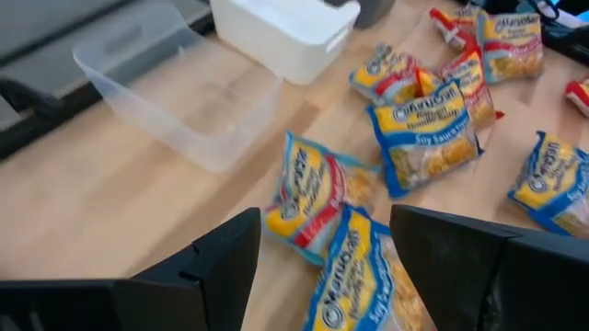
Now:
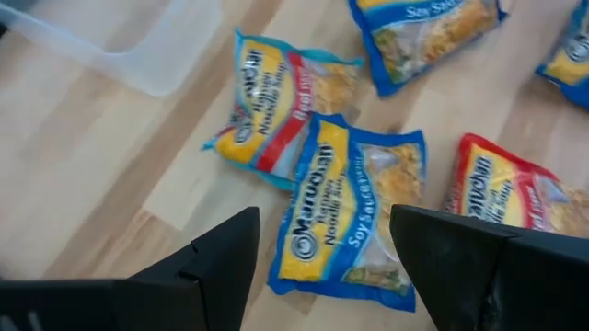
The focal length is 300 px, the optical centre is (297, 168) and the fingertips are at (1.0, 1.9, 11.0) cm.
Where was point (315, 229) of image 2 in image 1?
[341, 302]
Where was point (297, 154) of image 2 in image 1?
[330, 236]
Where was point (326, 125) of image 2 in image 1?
[355, 214]
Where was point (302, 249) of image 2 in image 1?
[330, 319]
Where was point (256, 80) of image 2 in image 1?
[303, 171]
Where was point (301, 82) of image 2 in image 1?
[337, 178]
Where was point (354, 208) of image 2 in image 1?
[374, 287]
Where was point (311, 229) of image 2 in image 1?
[338, 301]
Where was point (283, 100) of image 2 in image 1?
[323, 190]
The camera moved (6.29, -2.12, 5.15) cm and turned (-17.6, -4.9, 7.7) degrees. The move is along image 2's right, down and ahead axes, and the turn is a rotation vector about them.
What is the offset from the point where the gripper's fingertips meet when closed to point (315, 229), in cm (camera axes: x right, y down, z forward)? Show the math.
Same point in image 1: (341, 302)
Lens distortion: small
Corrected for the turn = (341, 302) rotated by (17.6, 4.9, -7.7) degrees = (374, 195)
Shift in x = 374 - 315 = 59 px
Pixels from centre = 374 - 297 = 77 px
Depth = (focal length * move right - pixels from centre * move ahead) / shift = (300 * 6.29 - 77 * 5.15) / 59 = (1887 - 396.55) / 59 = 1490.45 / 59 = 25.3 cm
Right of the camera = (x - centre x) * depth / focal length = (315 - 297) * 25.3 / 300 = 1.5 cm
Down from the camera = (y - centre y) * depth / focal length = (229 - 168) * 25.3 / 300 = 5.1 cm
From the fingertips = (right, down, depth) - fingertips = (1.5, 5.1, 25.3) - (1.0, 1.9, 11.0) = (0.5, 3.2, 14.3) cm
Between the fingers? no
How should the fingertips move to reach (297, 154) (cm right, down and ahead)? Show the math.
Same point in image 1: (330, 236)
Lens distortion: small
Corrected for the turn = (330, 236) rotated by (17.6, 4.9, -7.7) degrees = (358, 136)
Shift in x = 358 - 297 = 61 px
Pixels from centre = 358 - 297 = 61 px
Depth = (focal length * move right - pixels from centre * move ahead) / shift = (300 * 6.29 - 61 * 5.15) / 61 = (1887 - 314.15) / 61 = 1572.85 / 61 = 25.8 cm
Right of the camera = (x - centre x) * depth / focal length = (297 - 297) * 25.8 / 300 = 0.0 cm
Down from the camera = (y - centre y) * depth / focal length = (154 - 168) * 25.8 / 300 = -1.2 cm
From the fingertips = (right, down, depth) - fingertips = (0.0, -1.2, 25.8) - (1.0, 1.9, 11.0) = (-1.0, -3.1, 14.8) cm
Between the fingers? no
